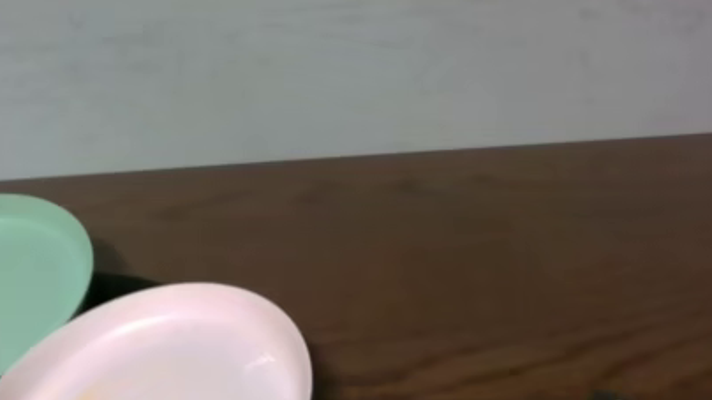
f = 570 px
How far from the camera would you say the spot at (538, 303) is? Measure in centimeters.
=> 39.8 centimeters
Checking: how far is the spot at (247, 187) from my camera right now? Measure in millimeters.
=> 565 millimeters
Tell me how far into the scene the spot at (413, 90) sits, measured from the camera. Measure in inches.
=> 23.2 inches
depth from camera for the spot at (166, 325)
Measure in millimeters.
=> 327 millimeters
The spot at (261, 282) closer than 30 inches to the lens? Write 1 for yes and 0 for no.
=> 1
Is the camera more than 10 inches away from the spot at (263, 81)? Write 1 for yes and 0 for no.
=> 1
